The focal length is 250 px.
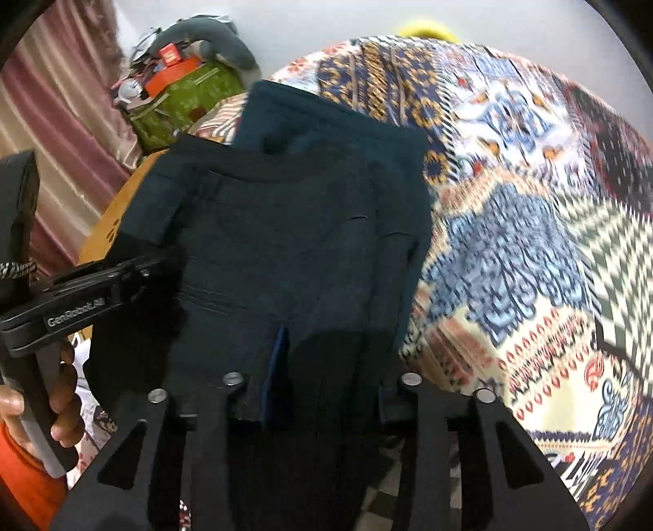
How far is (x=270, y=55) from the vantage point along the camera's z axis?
92.4 cm

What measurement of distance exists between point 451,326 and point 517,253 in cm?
5.6

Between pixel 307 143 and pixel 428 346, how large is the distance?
0.599 ft

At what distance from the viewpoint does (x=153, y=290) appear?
0.144m

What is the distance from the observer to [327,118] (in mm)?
199

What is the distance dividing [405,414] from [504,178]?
19.6 cm

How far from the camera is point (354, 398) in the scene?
0.341 feet

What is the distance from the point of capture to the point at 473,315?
10.2 centimetres

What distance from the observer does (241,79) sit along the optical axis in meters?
1.079

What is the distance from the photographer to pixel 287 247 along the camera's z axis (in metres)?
0.152

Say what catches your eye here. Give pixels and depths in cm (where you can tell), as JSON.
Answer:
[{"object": "patterned bedspread", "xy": [530, 245], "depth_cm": 10.3}, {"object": "curtain", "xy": [53, 102]}]

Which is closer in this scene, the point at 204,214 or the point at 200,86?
the point at 204,214

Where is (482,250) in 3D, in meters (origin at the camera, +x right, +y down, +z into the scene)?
(0.098, -0.012, 0.129)

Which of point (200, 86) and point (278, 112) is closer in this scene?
point (278, 112)

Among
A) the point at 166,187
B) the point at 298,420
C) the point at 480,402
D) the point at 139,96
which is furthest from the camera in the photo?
the point at 139,96

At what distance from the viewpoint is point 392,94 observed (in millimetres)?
260

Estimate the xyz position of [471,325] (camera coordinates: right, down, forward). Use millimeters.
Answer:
(70, 25, 99)

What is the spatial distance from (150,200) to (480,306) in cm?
21.9
